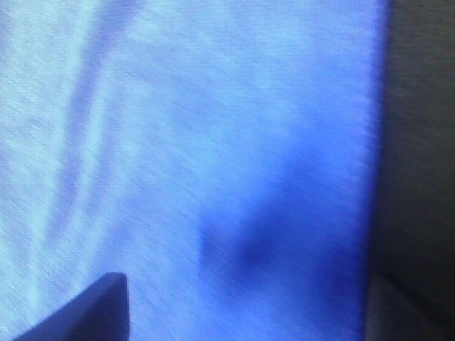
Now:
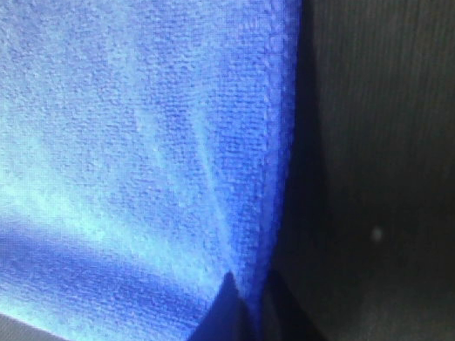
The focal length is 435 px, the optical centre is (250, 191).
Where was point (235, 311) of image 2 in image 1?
on the gripper
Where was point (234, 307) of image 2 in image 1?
on the gripper
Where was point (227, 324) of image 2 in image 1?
on the gripper
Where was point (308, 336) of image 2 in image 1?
on the gripper
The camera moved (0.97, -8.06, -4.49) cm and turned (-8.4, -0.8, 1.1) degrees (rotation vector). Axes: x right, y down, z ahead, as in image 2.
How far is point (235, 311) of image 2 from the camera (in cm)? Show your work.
In image 1: it moves with the camera, so can't triangulate
Depth by eye: about 9.3 cm
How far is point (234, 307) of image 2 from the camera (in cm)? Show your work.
In image 1: it moves with the camera, so can't triangulate
Depth by eye: about 9.5 cm
